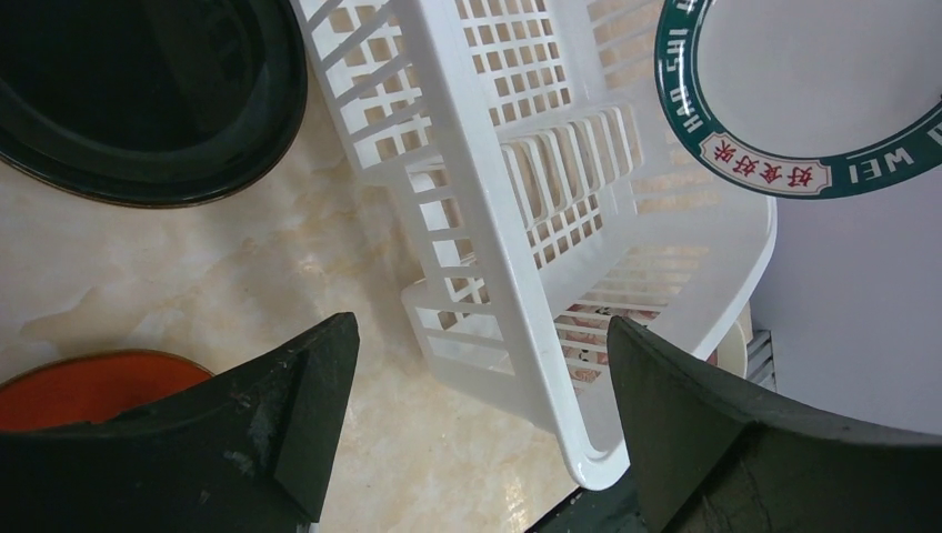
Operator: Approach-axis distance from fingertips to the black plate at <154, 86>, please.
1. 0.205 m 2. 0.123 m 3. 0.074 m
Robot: 2.
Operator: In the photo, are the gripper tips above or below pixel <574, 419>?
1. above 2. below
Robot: 1.
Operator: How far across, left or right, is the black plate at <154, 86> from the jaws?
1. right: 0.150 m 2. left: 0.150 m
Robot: 2.
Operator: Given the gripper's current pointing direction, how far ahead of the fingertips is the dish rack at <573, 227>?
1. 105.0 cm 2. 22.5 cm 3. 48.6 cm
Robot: 2.
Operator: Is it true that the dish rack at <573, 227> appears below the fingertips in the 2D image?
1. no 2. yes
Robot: 1.
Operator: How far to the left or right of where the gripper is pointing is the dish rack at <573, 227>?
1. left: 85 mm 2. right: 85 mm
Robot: 2.
